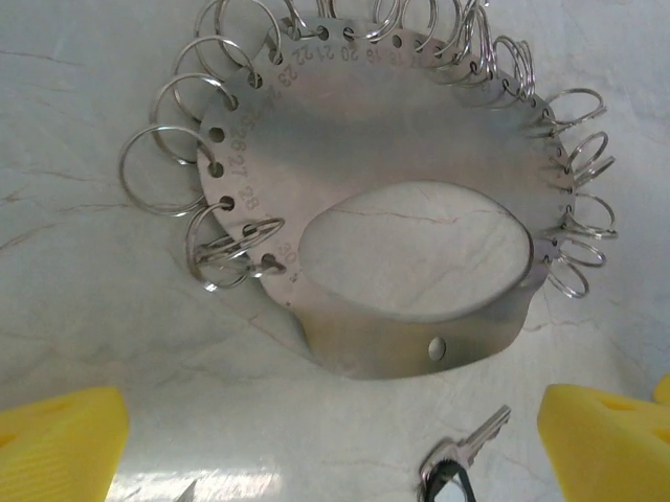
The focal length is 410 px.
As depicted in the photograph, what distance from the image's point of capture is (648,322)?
0.784ft

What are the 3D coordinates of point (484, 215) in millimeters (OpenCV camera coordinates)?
(62, -15, 164)

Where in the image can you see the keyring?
(419, 345)

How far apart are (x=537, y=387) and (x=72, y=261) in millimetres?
189

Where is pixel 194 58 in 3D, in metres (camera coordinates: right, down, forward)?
(-0.035, -0.050, 0.106)

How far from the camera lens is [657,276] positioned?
0.243 metres

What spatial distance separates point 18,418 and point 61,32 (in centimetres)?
8.2

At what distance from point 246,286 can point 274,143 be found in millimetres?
41

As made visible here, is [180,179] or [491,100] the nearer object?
[180,179]

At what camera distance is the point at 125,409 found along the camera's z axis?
0.095 meters

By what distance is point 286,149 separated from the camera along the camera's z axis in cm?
11.9

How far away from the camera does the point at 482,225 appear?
0.163 m

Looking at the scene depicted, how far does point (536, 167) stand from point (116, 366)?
6.93 inches

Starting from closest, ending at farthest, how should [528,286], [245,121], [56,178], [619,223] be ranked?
[56,178]
[245,121]
[528,286]
[619,223]

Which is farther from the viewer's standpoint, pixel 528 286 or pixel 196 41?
pixel 528 286

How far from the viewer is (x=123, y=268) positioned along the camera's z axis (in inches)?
3.90

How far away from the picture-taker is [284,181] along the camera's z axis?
11.9cm

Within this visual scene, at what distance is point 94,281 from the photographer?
3.79 inches
